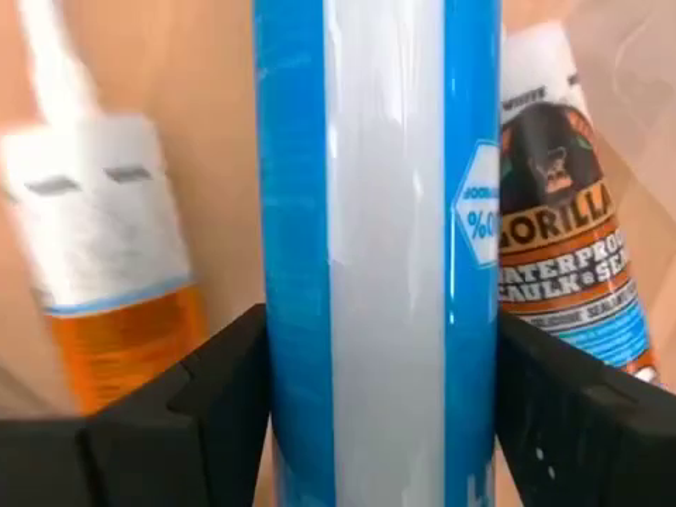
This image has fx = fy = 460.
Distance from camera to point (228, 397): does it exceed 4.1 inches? no
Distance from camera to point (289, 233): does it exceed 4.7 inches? no
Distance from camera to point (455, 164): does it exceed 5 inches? no
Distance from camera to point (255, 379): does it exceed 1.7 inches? yes
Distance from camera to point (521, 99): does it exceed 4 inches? yes
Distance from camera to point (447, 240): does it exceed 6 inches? no
